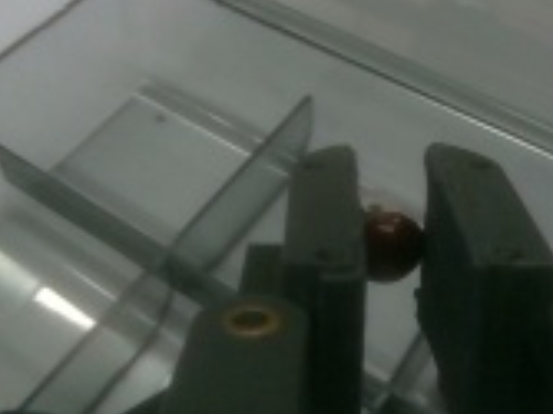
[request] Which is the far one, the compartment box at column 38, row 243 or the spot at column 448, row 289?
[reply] the compartment box at column 38, row 243
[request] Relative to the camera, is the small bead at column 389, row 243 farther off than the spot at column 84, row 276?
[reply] nope
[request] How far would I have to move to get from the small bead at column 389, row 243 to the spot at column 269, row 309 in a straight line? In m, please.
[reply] ~0.025 m
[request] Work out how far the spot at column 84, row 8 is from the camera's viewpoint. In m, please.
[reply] ~0.193 m
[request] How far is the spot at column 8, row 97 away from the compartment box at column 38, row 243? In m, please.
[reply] ~0.040 m
